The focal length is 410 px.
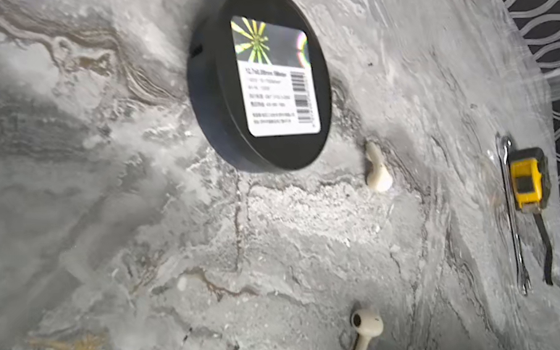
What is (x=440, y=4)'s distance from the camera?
0.461 m

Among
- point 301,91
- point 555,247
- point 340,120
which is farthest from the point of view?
point 555,247

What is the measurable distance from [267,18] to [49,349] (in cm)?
15.7

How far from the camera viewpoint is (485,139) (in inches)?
20.26

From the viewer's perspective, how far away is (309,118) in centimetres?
21.2

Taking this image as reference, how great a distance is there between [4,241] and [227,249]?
0.307 ft

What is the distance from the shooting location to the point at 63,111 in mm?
136

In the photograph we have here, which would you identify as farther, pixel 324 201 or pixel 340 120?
pixel 340 120

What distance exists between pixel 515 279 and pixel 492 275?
0.274ft

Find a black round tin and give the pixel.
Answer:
(257, 76)

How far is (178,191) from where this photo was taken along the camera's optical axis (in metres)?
0.169

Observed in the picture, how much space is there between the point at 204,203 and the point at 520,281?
1.617 feet

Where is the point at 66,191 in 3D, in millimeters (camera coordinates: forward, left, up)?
(132, 74, -5)

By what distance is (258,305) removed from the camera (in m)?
0.195

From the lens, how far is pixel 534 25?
780mm

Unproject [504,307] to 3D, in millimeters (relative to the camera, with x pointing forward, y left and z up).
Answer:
(485, -237, -137)

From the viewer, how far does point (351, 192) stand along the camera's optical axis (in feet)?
0.905

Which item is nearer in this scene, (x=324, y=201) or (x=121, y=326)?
(x=121, y=326)
